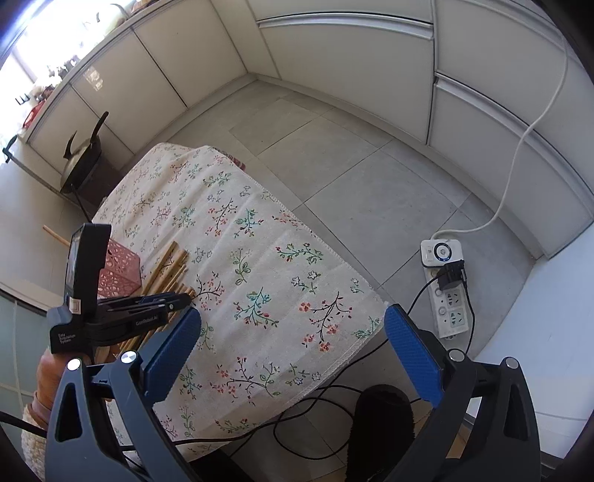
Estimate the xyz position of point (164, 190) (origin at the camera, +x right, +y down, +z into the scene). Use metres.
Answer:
(-0.264, -0.113, 0.408)

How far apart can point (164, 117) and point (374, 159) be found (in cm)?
113.8

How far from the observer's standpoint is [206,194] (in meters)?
0.35

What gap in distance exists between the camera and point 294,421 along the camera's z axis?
15.44 inches

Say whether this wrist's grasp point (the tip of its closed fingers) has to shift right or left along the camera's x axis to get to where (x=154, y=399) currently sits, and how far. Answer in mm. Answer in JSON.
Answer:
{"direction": "left", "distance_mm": 49}

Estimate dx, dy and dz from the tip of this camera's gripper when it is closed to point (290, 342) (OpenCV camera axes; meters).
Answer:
(-0.004, 0.061, 0.086)

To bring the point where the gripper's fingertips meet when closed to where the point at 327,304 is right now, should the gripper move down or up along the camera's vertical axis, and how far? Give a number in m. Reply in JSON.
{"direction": "down", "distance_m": 0.023}

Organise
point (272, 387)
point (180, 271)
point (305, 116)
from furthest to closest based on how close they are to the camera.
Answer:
point (305, 116) > point (180, 271) > point (272, 387)

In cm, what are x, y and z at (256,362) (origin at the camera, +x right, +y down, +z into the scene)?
(-3.8, 12.3, 21.5)

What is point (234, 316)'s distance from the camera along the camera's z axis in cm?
24.7

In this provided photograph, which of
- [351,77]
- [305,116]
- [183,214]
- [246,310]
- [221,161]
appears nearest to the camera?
[246,310]

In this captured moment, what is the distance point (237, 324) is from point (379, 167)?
1.866 feet

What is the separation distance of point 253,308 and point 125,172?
4.457 ft

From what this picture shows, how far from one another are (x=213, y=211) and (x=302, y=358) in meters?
0.24

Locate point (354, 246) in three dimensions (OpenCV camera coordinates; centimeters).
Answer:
(14.4, 0.2, 52.7)

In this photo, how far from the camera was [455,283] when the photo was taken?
13.58 inches

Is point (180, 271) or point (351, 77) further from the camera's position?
point (351, 77)

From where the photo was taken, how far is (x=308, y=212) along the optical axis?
60.4 centimetres

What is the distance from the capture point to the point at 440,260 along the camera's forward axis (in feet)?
1.31

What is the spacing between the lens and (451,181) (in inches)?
20.15

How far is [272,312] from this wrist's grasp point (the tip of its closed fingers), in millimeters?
113

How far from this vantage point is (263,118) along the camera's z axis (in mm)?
883

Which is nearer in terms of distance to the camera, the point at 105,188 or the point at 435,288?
the point at 435,288

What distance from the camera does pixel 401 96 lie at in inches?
16.86

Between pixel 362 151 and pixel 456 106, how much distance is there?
354 mm

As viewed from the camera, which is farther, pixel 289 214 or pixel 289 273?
pixel 289 214

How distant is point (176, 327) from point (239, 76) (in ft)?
4.76
